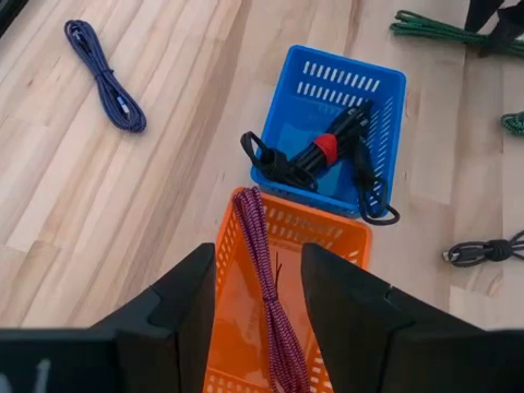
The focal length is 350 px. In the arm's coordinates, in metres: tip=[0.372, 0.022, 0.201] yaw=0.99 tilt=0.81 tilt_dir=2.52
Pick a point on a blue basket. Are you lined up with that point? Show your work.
Blue basket: pixel (345, 67)
Going straight down, the gripper lands at: (232, 333)
Error right in the image ≈ 0.108 m
Error up in the image ≈ 0.237 m
Image right, in the arm's axes = (cos(yaw), sin(yaw)) = (cos(0.99), sin(0.99)) = (0.549, 0.836)
Image up, in the arm's axes = (-sin(yaw), cos(yaw)) = (-0.836, 0.549)
Move = error right × image right + error up × image up = 0.108 × (0.549, 0.836) + 0.237 × (-0.836, 0.549) = (-0.139, 0.220) m
Goal = tip + move = (0.372, 0.022) + (-0.139, 0.220) = (0.233, 0.242) m
Distance to move = √((-0.139)² + 0.220²) = 0.260 m
Lined up (within 0.02 m)? 0.260 ≥ 0.02, so no
